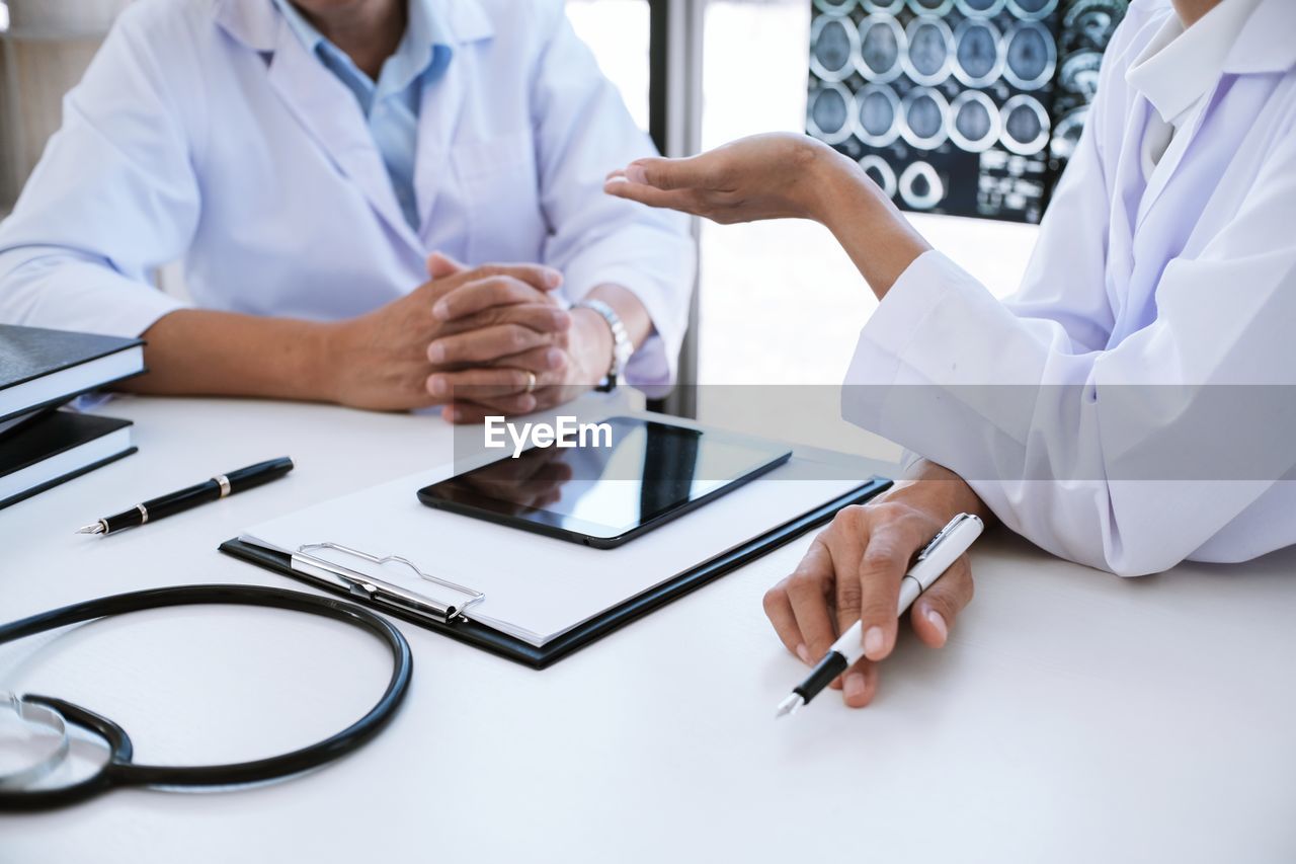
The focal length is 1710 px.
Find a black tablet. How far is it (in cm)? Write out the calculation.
Location: (608, 479)
Edge pixels: (419, 499), (790, 453)
Apparent span = √((790 - 419)² + (499 - 453)²) = 374 px
True span ≈ 22.8 cm
Depth = focal length × true span / apparent span = 1710 × 22.8 / 374 = 104.2 cm
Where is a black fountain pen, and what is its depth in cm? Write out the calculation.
Location: (193, 495)
Edge pixels: (77, 532), (292, 462)
Apparent span = √((292 - 77)² + (532 - 462)²) = 226 px
True span ≈ 13.6 cm
Depth = focal length × true span / apparent span = 1710 × 13.6 / 226 = 102.9 cm
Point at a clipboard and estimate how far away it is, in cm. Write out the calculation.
Location: (504, 642)
Edge pixels: (230, 554), (888, 486)
Apparent span = √((888 - 230)² + (554 - 486)²) = 662 px
True span ≈ 34.6 cm
Depth = focal length × true span / apparent span = 1710 × 34.6 / 662 = 89.4 cm
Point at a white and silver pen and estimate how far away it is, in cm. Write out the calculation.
Location: (908, 593)
Edge pixels: (782, 715), (976, 518)
Apparent span = √((976 - 782)² + (715 - 518)²) = 276 px
True span ≈ 13.9 cm
Depth = focal length × true span / apparent span = 1710 × 13.9 / 276 = 86.1 cm
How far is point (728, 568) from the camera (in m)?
0.929
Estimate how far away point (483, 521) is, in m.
0.987
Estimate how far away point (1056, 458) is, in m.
0.926
